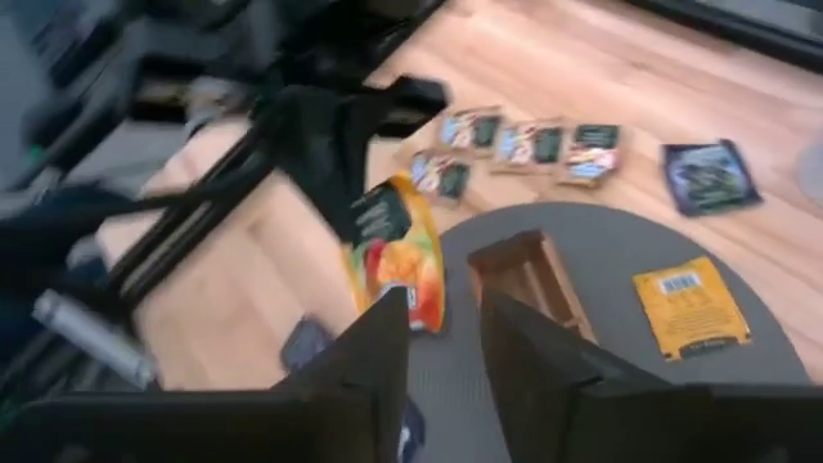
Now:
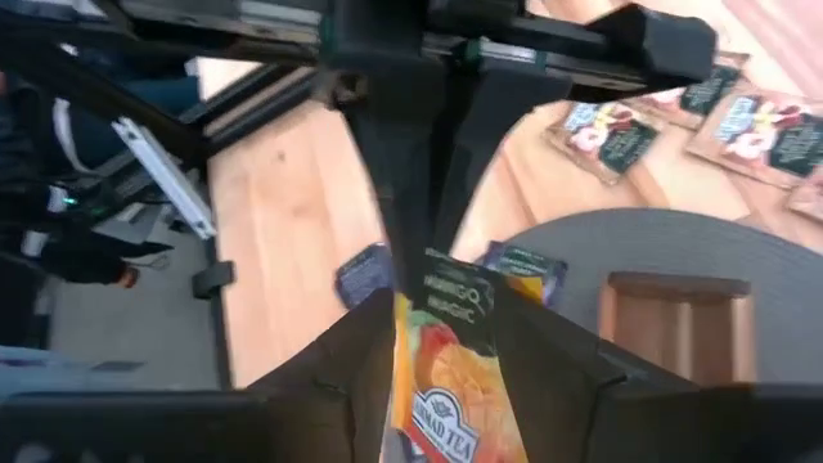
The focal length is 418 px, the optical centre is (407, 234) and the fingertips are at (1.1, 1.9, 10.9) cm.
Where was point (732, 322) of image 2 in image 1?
[547, 259]
